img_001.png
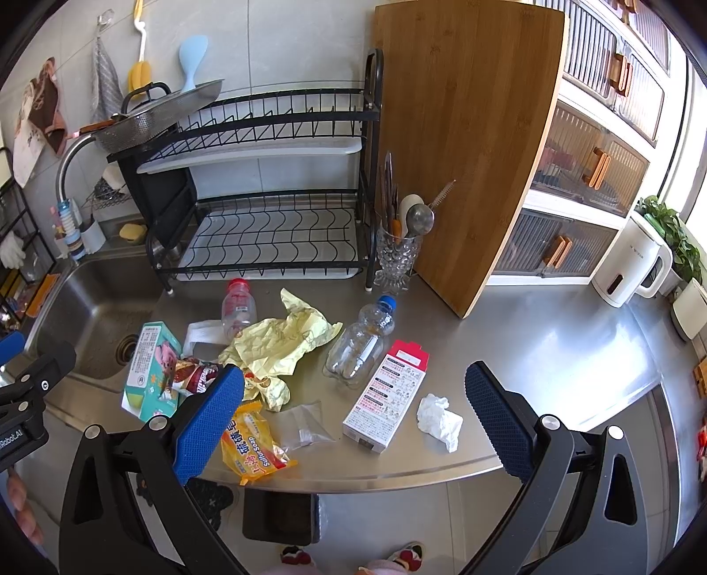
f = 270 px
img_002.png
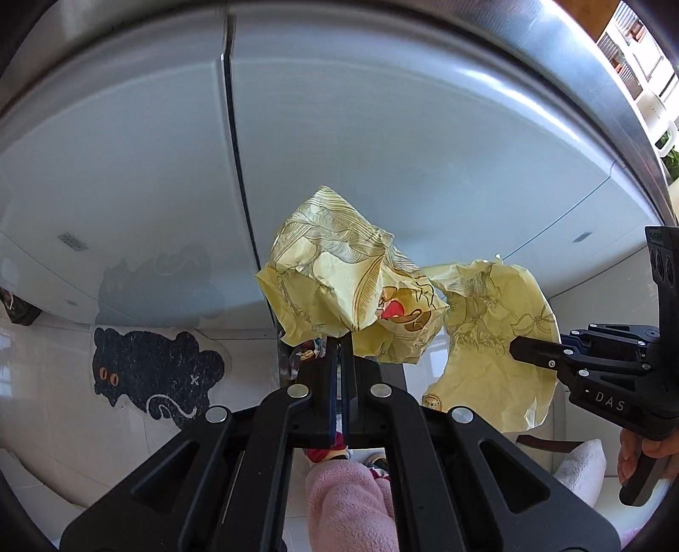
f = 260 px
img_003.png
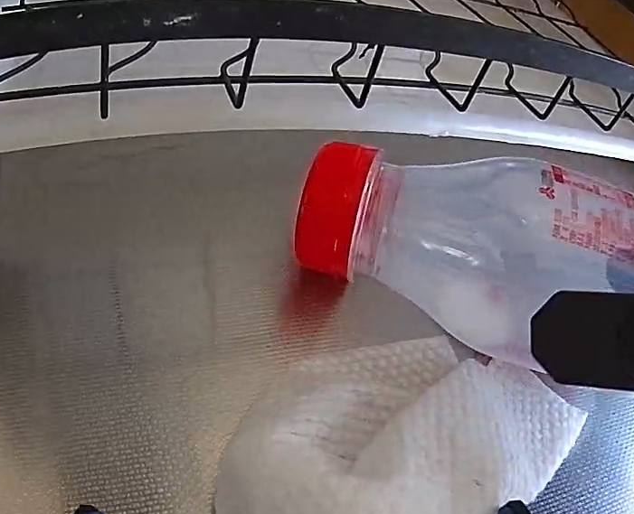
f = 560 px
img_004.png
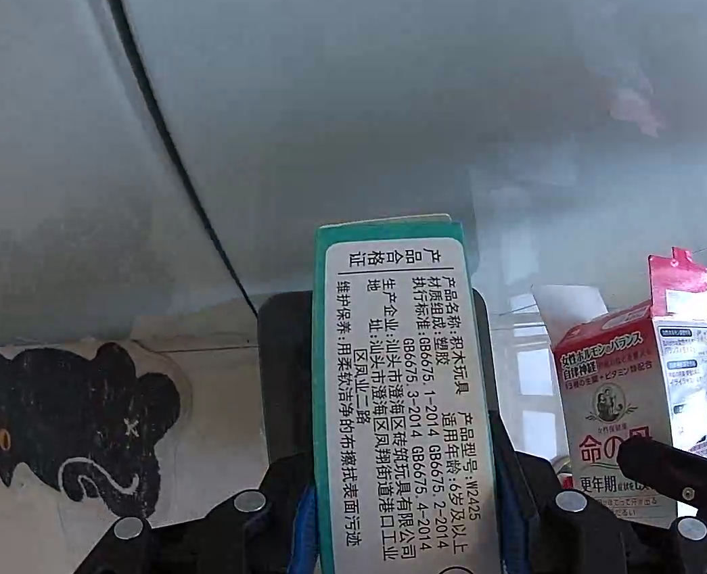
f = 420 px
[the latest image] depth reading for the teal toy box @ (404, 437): 0.08 m
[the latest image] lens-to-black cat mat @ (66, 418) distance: 0.60 m
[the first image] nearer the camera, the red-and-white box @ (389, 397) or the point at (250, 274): the red-and-white box @ (389, 397)
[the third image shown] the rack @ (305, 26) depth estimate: 0.13 m
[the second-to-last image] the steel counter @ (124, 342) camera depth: 0.14 m
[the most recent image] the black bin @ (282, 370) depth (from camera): 0.32 m
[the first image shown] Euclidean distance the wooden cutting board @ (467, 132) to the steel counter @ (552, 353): 0.41 m
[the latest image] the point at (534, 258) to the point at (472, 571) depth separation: 0.24 m
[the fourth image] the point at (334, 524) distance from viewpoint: 0.08 m
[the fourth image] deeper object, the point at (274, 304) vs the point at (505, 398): the point at (505, 398)
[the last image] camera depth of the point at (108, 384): 0.62 m
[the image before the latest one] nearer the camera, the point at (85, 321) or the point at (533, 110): the point at (85, 321)
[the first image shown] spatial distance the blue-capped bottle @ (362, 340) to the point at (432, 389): 0.13 m
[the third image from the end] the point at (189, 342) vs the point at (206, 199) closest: the point at (206, 199)
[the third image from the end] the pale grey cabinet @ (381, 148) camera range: 0.15 m
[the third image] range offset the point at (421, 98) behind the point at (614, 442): 0.04 m
